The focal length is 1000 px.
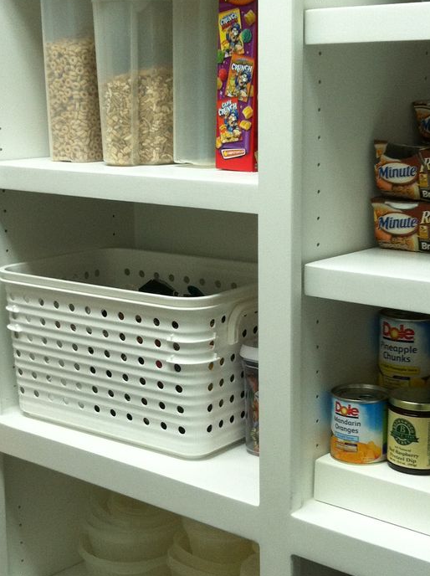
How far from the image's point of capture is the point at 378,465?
4.09 feet

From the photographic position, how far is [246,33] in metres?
1.29

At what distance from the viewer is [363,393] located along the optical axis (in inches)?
50.3

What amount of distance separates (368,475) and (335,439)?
67 mm

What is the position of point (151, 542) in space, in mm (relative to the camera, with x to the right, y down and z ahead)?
(-109, 441, 1723)

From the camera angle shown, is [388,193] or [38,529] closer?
[388,193]

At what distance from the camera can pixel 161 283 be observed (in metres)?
1.63

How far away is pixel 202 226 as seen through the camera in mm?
1768

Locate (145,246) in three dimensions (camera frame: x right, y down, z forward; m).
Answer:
(-0.13, -0.08, 1.87)

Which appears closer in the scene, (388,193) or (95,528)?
(388,193)

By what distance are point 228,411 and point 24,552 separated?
523 millimetres

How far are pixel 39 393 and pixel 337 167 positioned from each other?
635 mm

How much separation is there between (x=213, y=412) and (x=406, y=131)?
471mm

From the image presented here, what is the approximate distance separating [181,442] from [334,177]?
438mm

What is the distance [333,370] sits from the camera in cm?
129

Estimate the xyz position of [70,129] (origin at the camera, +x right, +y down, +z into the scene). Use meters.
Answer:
(-0.22, -0.24, 1.53)

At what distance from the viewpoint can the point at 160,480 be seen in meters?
1.38

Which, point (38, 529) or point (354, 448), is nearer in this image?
point (354, 448)

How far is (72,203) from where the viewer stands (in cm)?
171

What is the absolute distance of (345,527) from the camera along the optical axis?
3.92ft

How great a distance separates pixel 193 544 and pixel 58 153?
0.67 m
